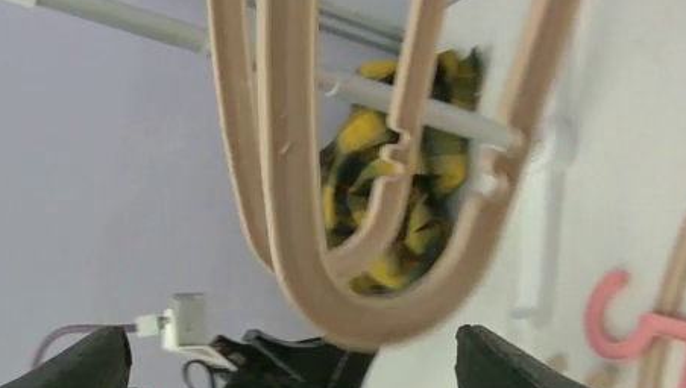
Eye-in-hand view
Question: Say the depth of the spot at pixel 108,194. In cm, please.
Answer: Relative to the camera, the spot at pixel 108,194 sits at a depth of 85.6 centimetres.

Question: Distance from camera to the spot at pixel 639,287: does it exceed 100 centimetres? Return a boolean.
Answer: False

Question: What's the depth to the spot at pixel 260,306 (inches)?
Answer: The distance between the lens and the spot at pixel 260,306 is 37.0 inches.

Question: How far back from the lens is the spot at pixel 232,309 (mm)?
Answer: The spot at pixel 232,309 sits 923 millimetres from the camera.

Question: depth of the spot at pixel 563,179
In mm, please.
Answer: Looking through the camera, the spot at pixel 563,179 is about 676 millimetres away.

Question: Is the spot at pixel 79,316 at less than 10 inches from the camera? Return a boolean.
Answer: False

